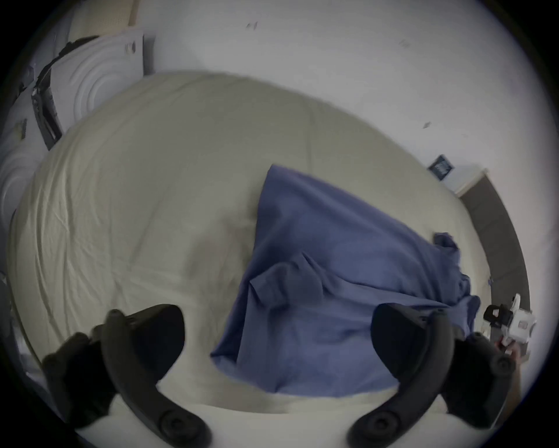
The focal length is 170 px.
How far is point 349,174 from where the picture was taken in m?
0.410

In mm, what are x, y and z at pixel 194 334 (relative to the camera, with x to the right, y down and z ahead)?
(-95, 122, 142)

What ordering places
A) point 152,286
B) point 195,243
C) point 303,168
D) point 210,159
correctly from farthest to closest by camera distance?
point 303,168 → point 210,159 → point 195,243 → point 152,286

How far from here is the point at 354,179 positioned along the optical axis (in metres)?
0.402

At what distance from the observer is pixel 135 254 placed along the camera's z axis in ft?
0.541

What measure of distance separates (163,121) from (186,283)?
18.90 inches

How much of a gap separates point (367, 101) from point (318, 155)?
0.537 metres

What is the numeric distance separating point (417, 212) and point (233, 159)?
0.580 m

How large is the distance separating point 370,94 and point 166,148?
85.9cm

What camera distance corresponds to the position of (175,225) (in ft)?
0.676

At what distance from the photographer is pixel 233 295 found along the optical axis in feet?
0.589

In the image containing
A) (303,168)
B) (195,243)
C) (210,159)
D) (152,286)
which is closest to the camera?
(152,286)

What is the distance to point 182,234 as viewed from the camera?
0.665 ft

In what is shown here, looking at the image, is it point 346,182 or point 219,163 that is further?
point 346,182

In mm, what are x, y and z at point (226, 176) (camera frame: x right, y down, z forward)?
(-96, -87, 282)

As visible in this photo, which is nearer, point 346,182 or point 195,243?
point 195,243

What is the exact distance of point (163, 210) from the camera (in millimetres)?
212

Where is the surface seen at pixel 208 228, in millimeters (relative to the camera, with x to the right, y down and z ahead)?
(-101, 5, 218)

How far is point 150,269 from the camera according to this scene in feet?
0.537

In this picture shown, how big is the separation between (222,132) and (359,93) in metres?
0.674

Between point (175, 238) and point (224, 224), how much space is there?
0.241 feet

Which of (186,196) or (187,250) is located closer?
(187,250)

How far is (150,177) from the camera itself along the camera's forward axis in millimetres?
236
